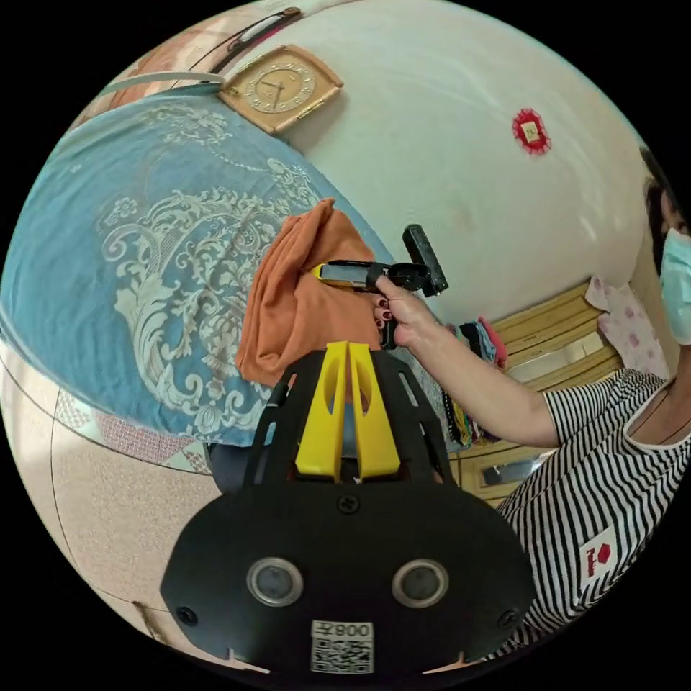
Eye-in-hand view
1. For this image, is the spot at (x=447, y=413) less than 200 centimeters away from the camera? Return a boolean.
true
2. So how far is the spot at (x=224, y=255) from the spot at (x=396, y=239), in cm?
about 135 centimeters
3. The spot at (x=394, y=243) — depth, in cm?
about 137 centimeters
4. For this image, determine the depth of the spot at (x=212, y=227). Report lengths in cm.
about 31 centimeters
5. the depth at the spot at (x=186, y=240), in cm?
about 26 centimeters
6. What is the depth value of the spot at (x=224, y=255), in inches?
about 13 inches
